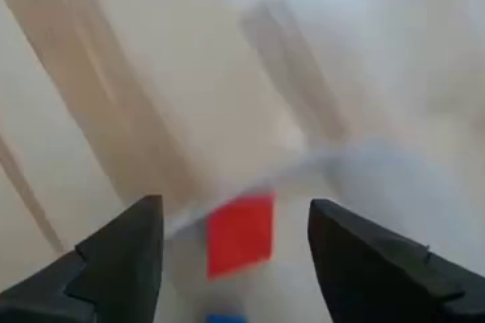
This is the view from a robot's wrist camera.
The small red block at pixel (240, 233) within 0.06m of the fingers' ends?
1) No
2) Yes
1
